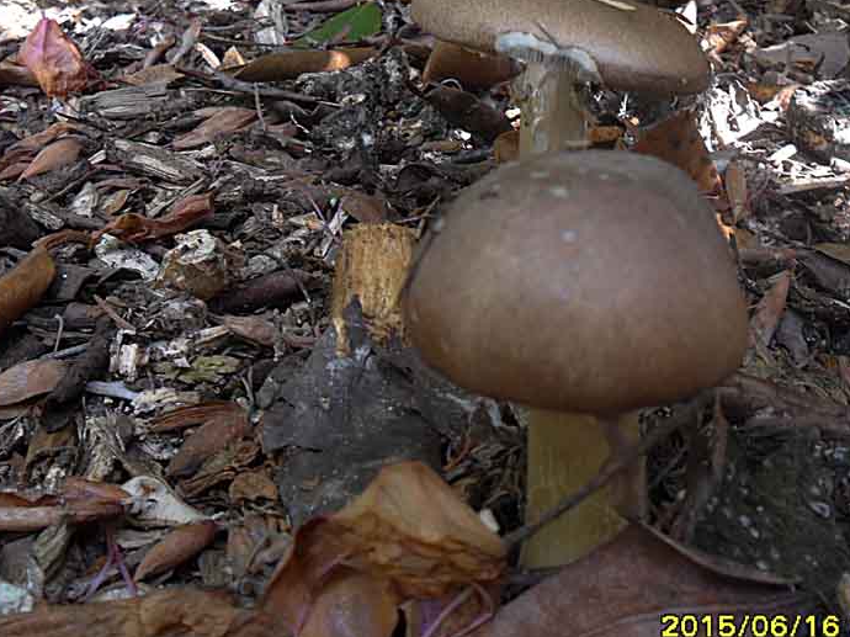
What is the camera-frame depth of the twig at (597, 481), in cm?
23.3
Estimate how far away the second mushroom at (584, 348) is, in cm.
24.1
